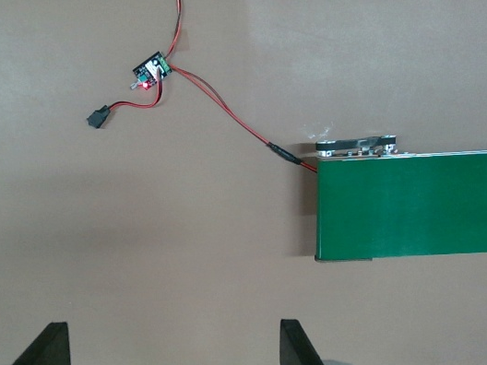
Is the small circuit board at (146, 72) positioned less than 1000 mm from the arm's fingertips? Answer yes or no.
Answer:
yes
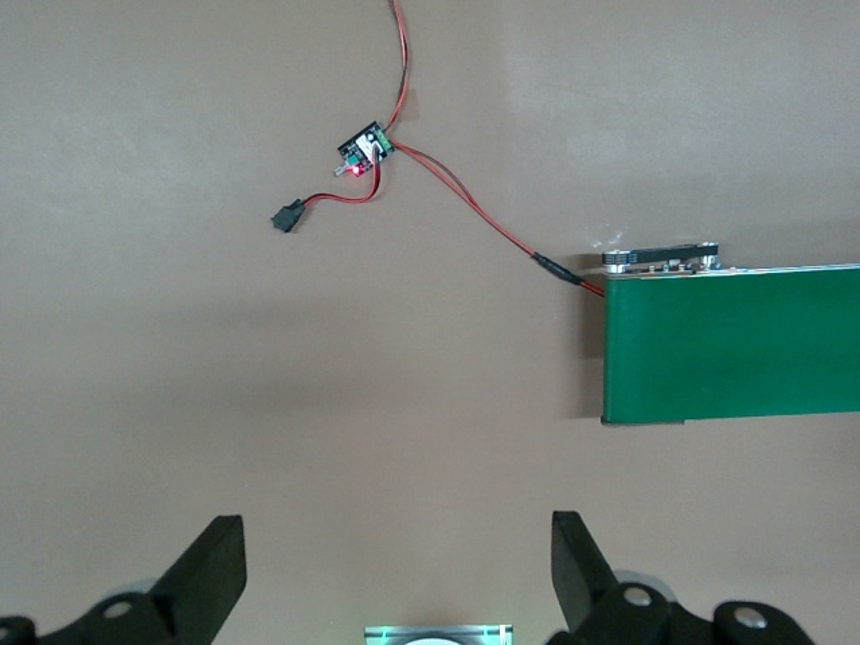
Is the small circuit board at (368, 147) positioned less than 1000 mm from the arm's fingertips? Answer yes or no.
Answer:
yes
